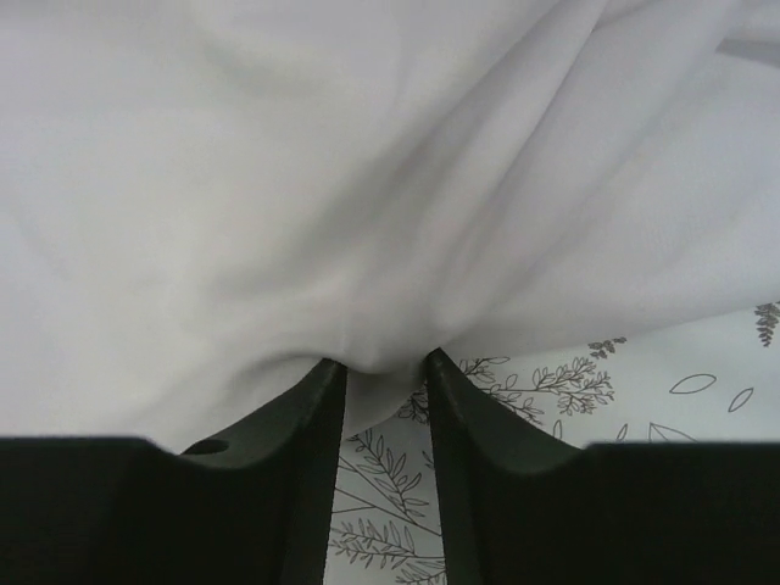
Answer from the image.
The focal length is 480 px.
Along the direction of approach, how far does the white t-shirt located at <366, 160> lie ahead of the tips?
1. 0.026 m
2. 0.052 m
1
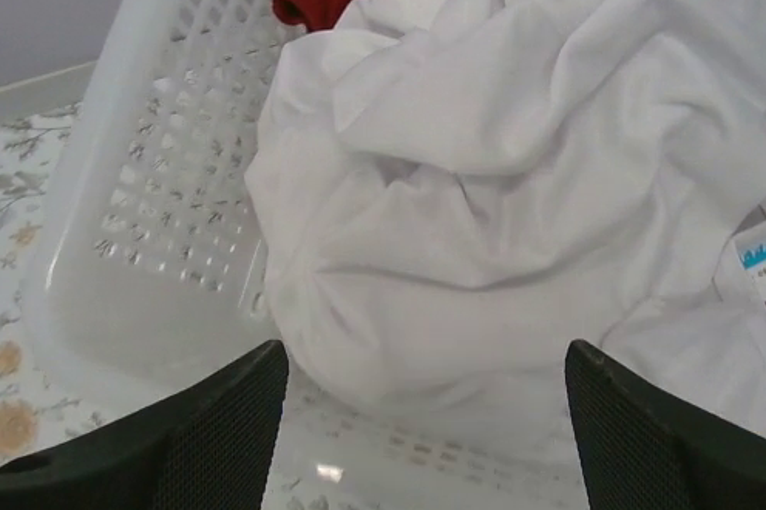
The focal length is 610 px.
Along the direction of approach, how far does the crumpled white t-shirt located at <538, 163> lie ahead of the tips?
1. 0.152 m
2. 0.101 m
2
